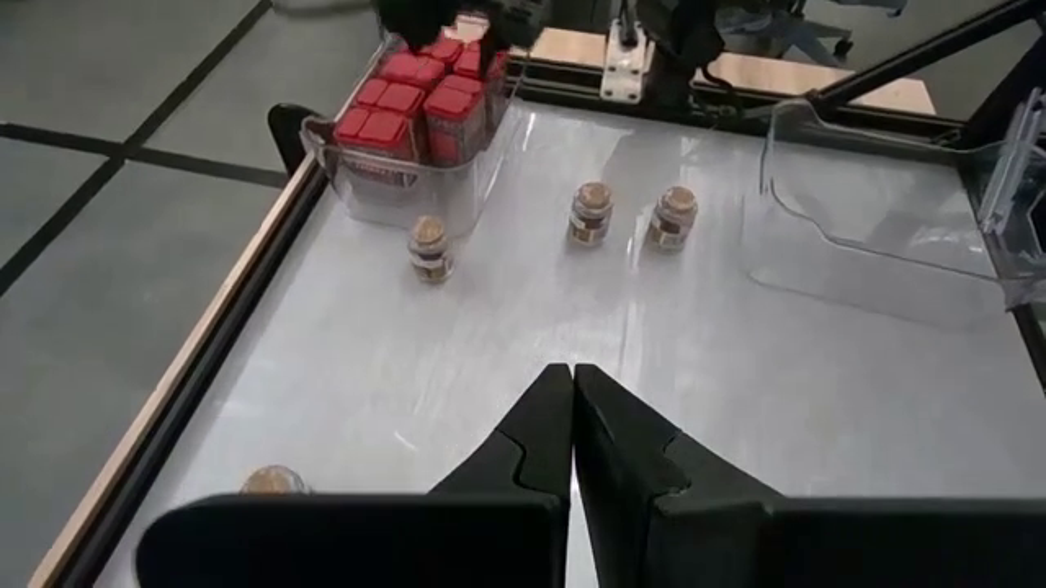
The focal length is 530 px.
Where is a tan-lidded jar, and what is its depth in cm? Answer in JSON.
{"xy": [594, 206], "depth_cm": 51.2}
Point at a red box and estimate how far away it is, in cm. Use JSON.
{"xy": [455, 111], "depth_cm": 53.9}
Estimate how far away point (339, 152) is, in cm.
50.7
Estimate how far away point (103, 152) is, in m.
1.835
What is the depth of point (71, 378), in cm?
136.0
